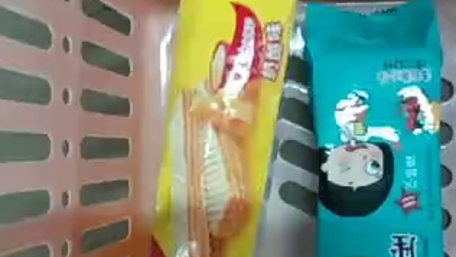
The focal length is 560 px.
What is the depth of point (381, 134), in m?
0.205
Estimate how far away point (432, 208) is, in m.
0.203
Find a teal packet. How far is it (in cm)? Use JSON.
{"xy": [374, 83], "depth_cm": 20.6}
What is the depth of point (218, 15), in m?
0.152
